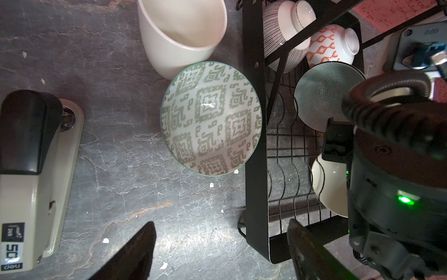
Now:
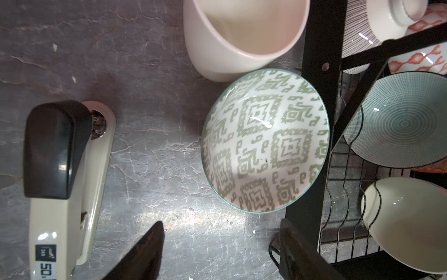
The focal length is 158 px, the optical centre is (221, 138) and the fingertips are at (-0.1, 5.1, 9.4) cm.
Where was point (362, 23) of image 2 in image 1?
[274, 27]
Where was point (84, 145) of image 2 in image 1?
[54, 130]
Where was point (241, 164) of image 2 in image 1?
[201, 145]
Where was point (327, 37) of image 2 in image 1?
[254, 44]
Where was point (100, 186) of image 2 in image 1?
[69, 176]
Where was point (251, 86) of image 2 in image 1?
[198, 78]
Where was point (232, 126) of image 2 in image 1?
[190, 114]
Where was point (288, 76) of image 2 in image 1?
[223, 67]
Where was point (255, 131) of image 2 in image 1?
[210, 118]
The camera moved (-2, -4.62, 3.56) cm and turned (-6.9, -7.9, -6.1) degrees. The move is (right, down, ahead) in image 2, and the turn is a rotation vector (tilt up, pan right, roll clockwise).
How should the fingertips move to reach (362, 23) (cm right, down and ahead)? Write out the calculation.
Match in image 1: (274, 27)
Lens distortion: small
With the camera's turn undone = (274, 27) rotated by (6.9, 7.9, 6.1) degrees = (322, -5)
Shift in x = 322 - 362 = -40 px
Pixels from centre = 322 - 221 = 101 px
Depth = (focal length · move right - pixels from centre · move ahead) / shift = (158 · (-2) - 101 · 3.56) / (-40) = (-316 - 359.56) / (-40) = -675.56 / (-40) = 16.9 cm
Right of the camera ≈ 15.1 cm
Down from the camera ≈ -11.6 cm
From the fingertips = (right, down, depth) - fingertips = (15.1, -11.6, 16.9) - (-0.1, 5.1, 9.4) = (15.2, -16.7, 7.5) cm
Would closing now pinch that exact spot? no
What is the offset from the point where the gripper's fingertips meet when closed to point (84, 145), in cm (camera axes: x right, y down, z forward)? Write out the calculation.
Match in image 1: (54, 130)
Lens distortion: small
With the camera's turn undone = (54, 130) rotated by (6.9, 7.9, 6.1) degrees = (94, 98)
Shift in y = 98 - 145 = -47 px
Pixels from centre = 98 - 138 = -40 px
Depth = (focal length · move down - pixels from centre · move ahead) / shift = (158 · (-4.62) - (-40) · 3.56) / (-47) = (-729.96 - (-142.4)) / (-47) = -587.56 / (-47) = 12.5 cm
Right of the camera ≈ -11.0 cm
Down from the camera ≈ 0.5 cm
From the fingertips = (right, down, depth) - fingertips = (-11.0, 0.5, 12.5) - (-0.1, 5.1, 9.4) = (-10.9, -4.6, 3.1) cm
Would closing now pinch that exact spot? no
